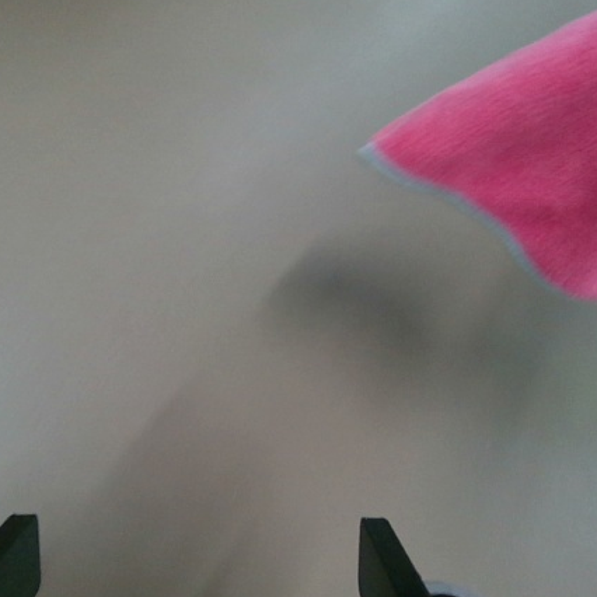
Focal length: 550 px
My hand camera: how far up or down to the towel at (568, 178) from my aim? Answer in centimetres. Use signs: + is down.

-12.1

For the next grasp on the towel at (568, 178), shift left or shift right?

right

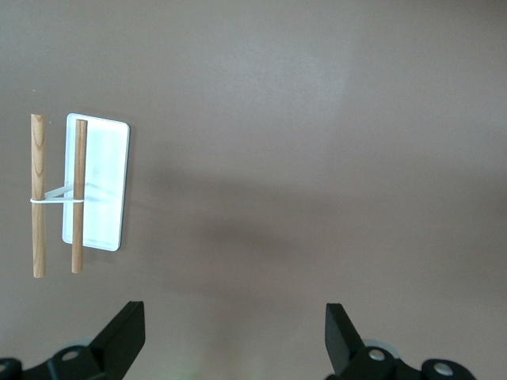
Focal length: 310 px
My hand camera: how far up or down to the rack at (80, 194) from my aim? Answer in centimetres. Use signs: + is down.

-3.6

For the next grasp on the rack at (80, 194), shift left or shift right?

left

